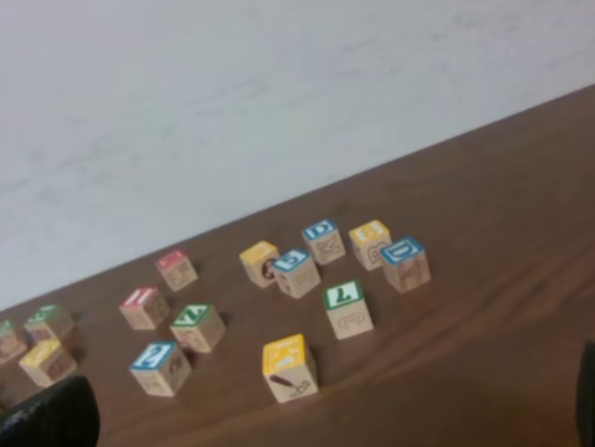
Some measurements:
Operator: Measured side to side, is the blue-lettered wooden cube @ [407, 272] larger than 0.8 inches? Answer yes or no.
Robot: yes
